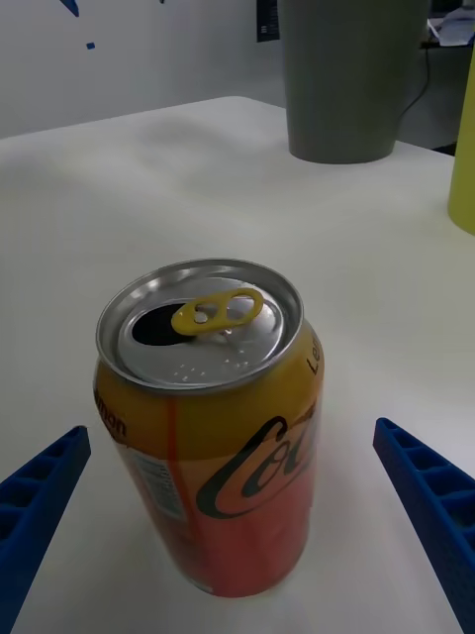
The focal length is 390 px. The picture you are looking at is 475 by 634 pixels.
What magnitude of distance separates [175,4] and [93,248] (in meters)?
1.172

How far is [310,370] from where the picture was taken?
0.096 meters

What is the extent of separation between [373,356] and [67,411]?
7.82 inches

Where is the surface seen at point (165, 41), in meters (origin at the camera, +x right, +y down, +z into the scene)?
(-0.213, -0.880, 1.212)

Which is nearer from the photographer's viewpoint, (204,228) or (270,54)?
(204,228)

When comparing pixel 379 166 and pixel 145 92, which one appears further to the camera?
pixel 145 92

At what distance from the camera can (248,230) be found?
1.375ft

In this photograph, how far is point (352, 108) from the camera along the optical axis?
1.644 feet

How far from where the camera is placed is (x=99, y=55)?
115.9cm

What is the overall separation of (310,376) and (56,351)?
9.47 inches

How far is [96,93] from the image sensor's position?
1209mm

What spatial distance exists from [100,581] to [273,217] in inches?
14.71

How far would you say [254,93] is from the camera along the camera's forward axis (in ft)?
4.636

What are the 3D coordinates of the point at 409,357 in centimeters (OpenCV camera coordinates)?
(11.6, 2.4, 25.6)

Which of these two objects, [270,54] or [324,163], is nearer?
[324,163]

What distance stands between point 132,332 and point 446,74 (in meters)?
2.253

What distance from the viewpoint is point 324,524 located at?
173mm

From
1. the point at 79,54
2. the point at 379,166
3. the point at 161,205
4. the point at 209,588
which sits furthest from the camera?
the point at 79,54

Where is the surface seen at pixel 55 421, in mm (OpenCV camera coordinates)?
(-107, 61, 232)

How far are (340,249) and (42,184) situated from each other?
472 mm

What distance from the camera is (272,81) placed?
1.417 m

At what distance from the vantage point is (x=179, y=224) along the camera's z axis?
440mm

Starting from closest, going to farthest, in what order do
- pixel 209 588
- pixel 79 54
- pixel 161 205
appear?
pixel 209 588 < pixel 161 205 < pixel 79 54
